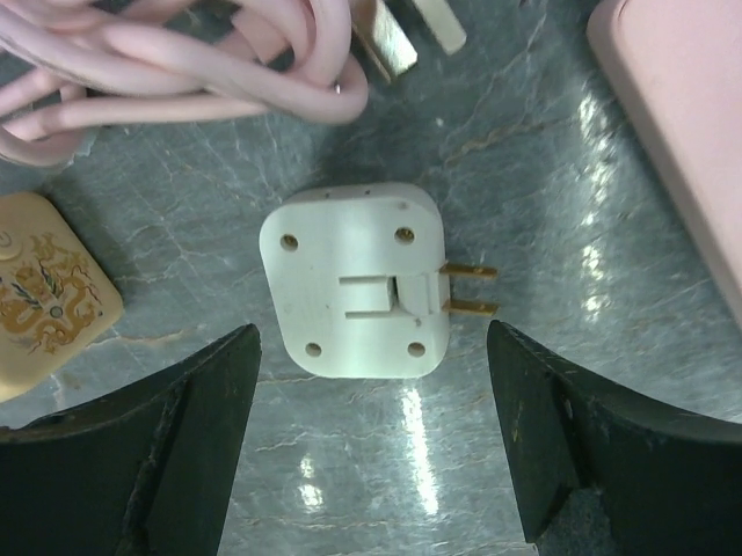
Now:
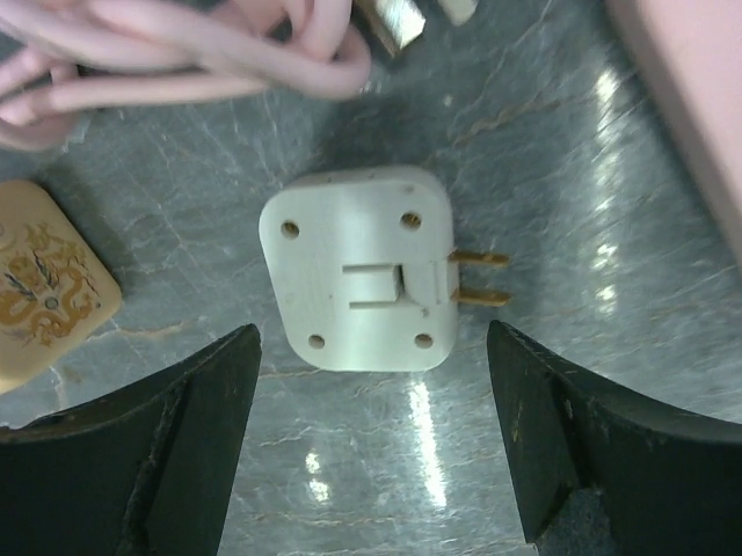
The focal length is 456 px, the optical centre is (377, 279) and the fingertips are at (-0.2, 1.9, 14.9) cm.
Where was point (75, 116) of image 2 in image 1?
[83, 132]
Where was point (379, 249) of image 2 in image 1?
[374, 262]
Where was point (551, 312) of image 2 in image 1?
[537, 322]
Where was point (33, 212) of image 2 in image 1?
[38, 223]
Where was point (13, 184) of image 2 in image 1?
[20, 196]
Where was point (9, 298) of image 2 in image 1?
[16, 307]
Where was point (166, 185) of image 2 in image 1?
[168, 198]
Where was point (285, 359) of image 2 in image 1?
[282, 366]
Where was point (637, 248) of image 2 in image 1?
[618, 261]
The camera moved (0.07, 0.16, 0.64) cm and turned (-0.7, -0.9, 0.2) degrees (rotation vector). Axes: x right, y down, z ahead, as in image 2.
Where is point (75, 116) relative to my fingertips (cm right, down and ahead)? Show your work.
Match in image 1: (83, 132)
Lens distortion: small
Corrected for the turn = (83, 132) rotated by (0.7, 0.9, -0.2) degrees = (91, 128)
Shift in x = 91 - 75 = 16 px
Pixels from centre = 91 - 377 = -286 px
Depth = (focal length × move right - pixels from centre × move ahead) / shift = (456 × 0.07 - (-286) × 0.64) / 16 = (31.92 - (-183.04)) / 16 = 214.96 / 16 = 13.4 cm
Right of the camera ≈ -9.0 cm
Down from the camera ≈ -4.9 cm
From the fingertips = (right, down, depth) - fingertips = (-9.0, -4.9, 13.4) - (-0.2, 1.9, 14.9) = (-8.8, -6.8, -1.5) cm
Between the fingers? no
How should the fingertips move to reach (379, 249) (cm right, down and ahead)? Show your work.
Match in image 1: (374, 262)
Lens distortion: small
Corrected for the turn = (374, 262) rotated by (0.7, 0.9, -0.2) degrees = (381, 256)
Shift in y = 256 - 249 = 7 px, too small to triangulate
Depth ≈ 13.0 cm
Right of the camera = (x - centre x) × depth / focal length = (379 - 377) × 13.0 / 456 = 0.1 cm
Down from the camera = (y - centre y) × depth / focal length = (249 - 279) × 13.0 / 456 = -0.9 cm
From the fingertips = (right, down, depth) - fingertips = (0.1, -0.9, 13.0) - (-0.2, 1.9, 14.9) = (0.3, -2.8, -1.9) cm
Between the fingers? no
